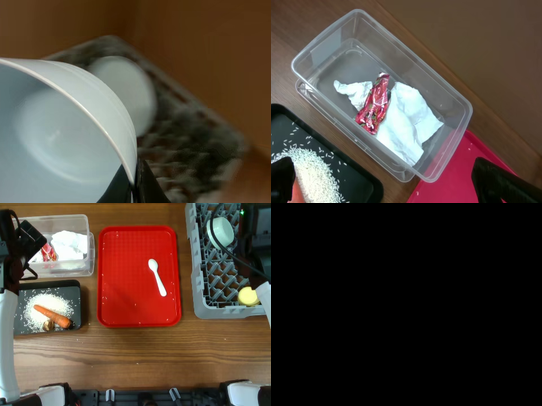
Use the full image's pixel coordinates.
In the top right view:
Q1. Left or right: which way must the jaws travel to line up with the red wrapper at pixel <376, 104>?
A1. The red wrapper at pixel <376, 104>? left.

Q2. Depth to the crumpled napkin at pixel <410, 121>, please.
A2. Around 0.411 meters.

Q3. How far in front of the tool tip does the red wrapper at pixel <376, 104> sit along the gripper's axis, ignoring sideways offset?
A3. 0.269 meters more.

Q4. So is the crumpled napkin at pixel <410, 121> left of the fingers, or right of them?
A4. Right, that's it.

